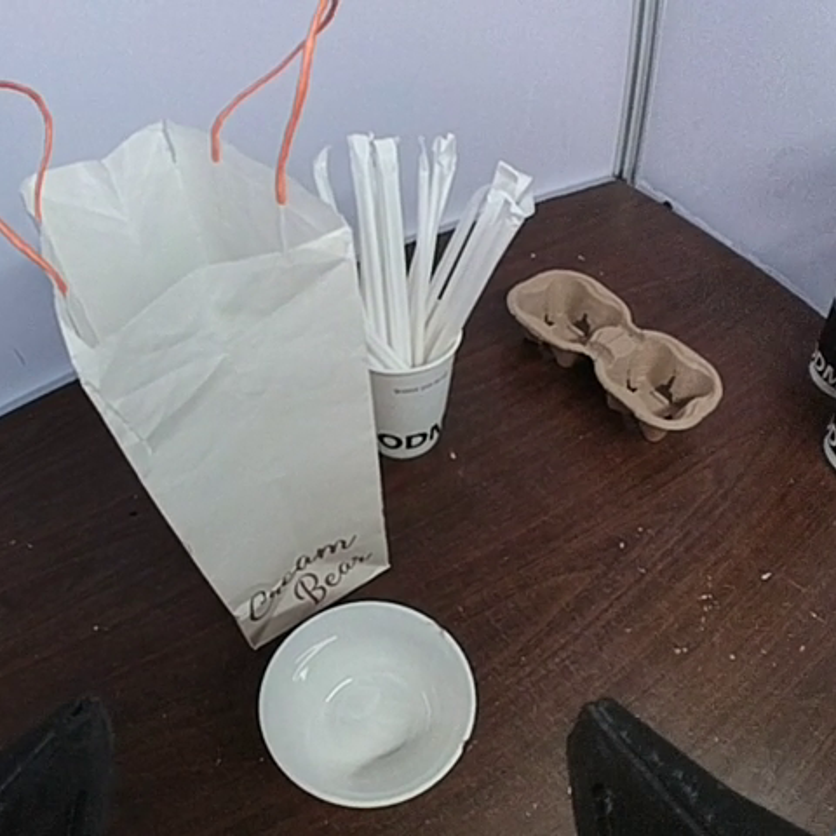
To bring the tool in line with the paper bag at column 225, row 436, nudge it left.
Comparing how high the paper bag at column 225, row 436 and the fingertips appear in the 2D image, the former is higher.
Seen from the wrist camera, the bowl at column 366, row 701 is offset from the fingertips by 0.016 metres right.
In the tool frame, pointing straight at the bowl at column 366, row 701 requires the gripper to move down.
